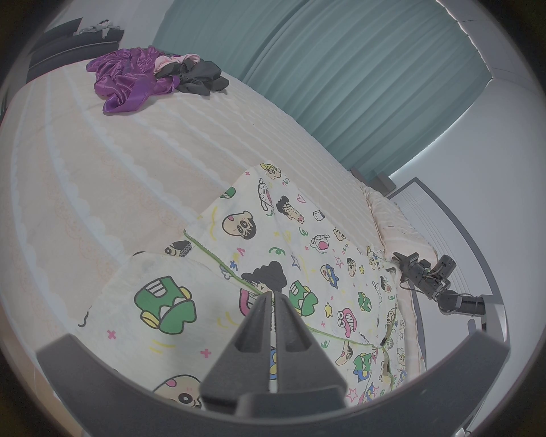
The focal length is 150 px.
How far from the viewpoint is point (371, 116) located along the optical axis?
1032mm

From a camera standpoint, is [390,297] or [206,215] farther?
[390,297]

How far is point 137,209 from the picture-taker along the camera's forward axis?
0.383ft

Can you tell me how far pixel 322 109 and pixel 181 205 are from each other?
148.6 cm

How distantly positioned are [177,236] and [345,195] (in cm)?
62.6

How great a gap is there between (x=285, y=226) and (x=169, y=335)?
20.1 cm

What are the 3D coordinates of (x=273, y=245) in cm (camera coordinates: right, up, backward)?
(0.2, -3.6, -19.6)

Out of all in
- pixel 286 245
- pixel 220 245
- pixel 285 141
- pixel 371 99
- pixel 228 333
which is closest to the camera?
pixel 228 333

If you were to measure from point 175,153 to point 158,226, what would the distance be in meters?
0.122

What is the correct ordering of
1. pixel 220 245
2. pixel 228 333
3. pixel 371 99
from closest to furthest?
1. pixel 228 333
2. pixel 220 245
3. pixel 371 99

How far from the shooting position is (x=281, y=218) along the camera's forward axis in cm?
24.0

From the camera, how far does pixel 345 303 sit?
0.217 m

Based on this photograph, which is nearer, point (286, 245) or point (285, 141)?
point (286, 245)

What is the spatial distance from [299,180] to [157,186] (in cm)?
31.5

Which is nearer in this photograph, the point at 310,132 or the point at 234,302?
the point at 234,302

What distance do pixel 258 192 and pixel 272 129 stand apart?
1.338 ft

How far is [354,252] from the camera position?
328 mm

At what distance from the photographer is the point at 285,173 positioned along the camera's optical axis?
13.77 inches

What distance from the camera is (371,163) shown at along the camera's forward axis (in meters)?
1.333

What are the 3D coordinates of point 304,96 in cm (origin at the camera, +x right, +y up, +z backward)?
(29.0, 110.2, -107.4)

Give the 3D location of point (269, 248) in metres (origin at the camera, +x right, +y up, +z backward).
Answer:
(-0.004, -0.039, -0.190)

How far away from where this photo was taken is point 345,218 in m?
0.432

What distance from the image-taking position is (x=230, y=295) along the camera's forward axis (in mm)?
123
